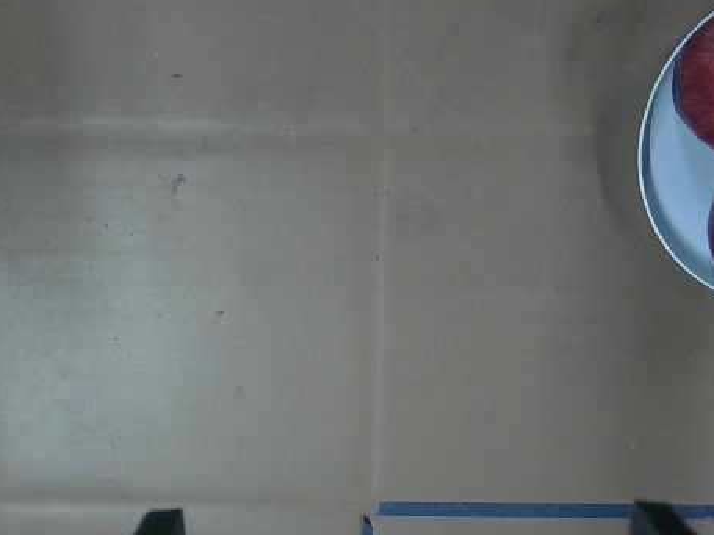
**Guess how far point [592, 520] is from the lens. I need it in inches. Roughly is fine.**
18

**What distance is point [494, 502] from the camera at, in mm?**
464

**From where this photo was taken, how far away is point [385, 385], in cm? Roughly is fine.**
45

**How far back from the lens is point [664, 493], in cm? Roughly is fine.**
46

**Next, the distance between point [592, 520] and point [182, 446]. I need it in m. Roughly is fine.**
0.26

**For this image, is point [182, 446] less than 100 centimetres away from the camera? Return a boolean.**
True

